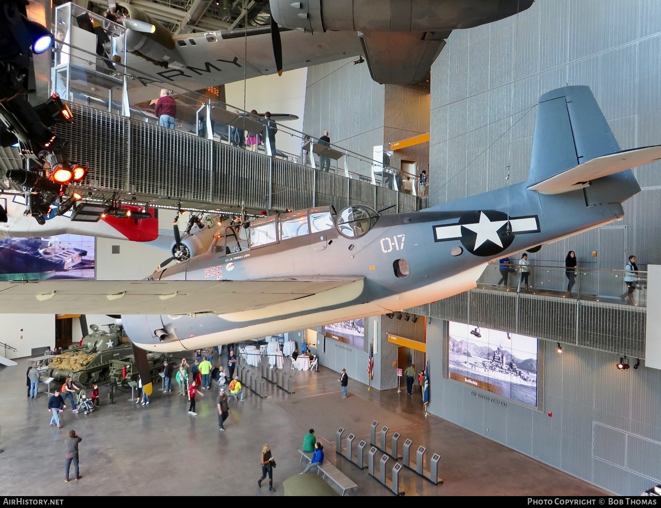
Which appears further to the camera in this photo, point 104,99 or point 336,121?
point 336,121

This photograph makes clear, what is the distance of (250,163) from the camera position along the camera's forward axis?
8.43 m

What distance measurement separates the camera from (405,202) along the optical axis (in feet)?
46.9

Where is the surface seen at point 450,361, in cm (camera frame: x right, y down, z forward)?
(374, 336, 1204)

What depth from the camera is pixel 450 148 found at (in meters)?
13.1

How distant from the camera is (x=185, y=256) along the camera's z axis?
29.1ft

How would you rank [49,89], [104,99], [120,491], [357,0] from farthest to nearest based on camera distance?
[120,491]
[104,99]
[49,89]
[357,0]

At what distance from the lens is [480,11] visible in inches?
142

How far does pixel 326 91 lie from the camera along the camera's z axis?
20.9 m

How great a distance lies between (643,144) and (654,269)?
3506 millimetres

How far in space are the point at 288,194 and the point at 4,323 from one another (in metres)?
17.8

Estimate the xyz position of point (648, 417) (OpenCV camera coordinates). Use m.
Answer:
(6.53, 3.36, 7.88)

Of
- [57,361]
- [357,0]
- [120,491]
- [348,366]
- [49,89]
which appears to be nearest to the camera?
[357,0]

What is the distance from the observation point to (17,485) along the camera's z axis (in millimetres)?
7688

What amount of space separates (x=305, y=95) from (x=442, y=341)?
666 inches

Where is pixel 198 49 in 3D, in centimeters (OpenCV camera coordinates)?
(-378, -586, 1101)

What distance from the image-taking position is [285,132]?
30.5 feet

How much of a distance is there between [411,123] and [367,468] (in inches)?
569

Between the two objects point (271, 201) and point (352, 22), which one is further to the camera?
point (271, 201)

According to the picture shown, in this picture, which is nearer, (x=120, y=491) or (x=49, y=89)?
(x=49, y=89)

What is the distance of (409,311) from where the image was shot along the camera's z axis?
502 inches

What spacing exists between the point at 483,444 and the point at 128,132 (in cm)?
1118

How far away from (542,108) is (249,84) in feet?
72.7
